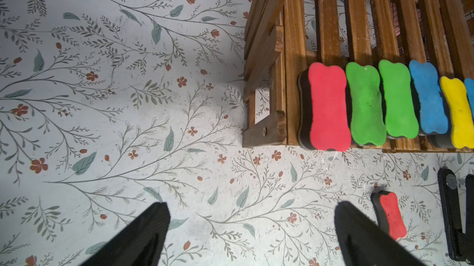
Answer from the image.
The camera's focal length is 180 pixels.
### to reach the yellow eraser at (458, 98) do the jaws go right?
Yes

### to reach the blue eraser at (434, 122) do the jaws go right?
Yes

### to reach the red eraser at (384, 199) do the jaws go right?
Yes

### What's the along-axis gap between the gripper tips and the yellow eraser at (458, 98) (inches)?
It's 4.1 in.

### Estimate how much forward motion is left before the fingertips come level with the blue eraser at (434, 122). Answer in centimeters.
I'd say 8.4 cm.

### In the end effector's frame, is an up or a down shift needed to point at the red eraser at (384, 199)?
Shift down.

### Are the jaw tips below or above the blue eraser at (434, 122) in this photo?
The jaw tips appear below the blue eraser at (434, 122) in the photo.

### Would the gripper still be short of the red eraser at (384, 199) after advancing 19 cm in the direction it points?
No

